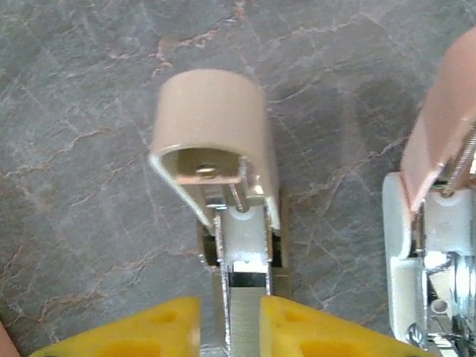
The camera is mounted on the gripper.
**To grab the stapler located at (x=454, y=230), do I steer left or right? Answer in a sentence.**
With the gripper as reference, the stapler located at (x=454, y=230) sits to the right.

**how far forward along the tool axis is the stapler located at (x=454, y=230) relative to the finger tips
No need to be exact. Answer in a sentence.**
The approach depth from the fingertips to the stapler located at (x=454, y=230) is about 1 in.

